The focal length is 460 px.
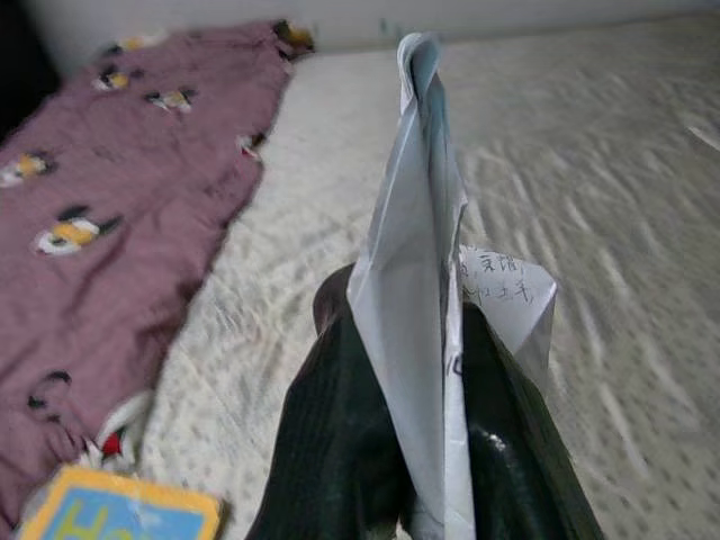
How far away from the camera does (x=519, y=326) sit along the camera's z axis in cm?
10.8

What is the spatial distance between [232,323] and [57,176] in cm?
55.9

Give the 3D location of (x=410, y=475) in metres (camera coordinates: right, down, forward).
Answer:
(0.007, 0.028, 0.060)

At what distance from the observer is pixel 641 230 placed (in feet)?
1.97

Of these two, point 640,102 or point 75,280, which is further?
point 640,102

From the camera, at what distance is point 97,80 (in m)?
1.14

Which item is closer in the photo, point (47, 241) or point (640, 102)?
point (47, 241)

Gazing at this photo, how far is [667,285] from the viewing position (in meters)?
0.53

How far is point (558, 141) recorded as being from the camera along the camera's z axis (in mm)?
782

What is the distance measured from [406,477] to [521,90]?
1.02 metres

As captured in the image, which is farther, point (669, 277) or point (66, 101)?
point (66, 101)

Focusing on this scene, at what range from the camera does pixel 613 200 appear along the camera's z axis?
0.65m

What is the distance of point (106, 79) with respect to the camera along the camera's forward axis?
3.716 ft

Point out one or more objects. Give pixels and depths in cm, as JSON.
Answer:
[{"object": "folded paper", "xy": [422, 259], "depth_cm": 6.4}]

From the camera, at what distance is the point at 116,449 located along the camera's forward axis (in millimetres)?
434

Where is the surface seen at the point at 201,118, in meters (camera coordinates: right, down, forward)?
(-0.332, -0.310, 0.959)

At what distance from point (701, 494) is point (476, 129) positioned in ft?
2.12

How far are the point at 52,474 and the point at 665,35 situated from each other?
1374 mm
